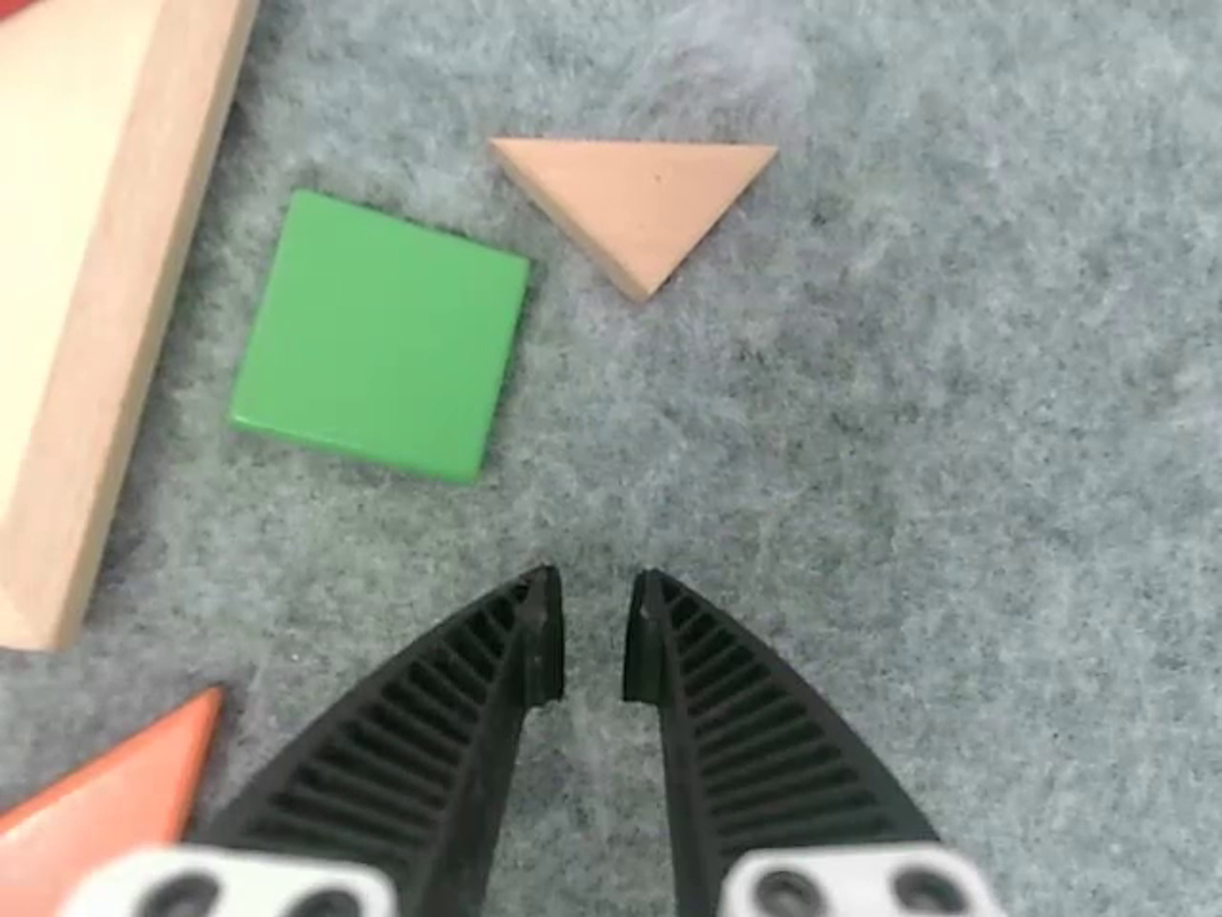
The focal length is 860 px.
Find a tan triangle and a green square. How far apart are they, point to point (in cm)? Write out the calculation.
Tan triangle: at (638, 193), depth ≈ 13.3 cm
Green square: at (382, 337), depth ≈ 12.0 cm
Difference in the image plane ≈ 4.3 cm
Depth difference = 13.3 - 12.0 = 1.3 cm
Distance = √(difference in the image plane² + depth difference²) = √(4.3² + 1.3²) = 4.5 cm
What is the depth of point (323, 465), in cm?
12.6
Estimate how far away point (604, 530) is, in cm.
13.5
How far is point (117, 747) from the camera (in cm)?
11.2
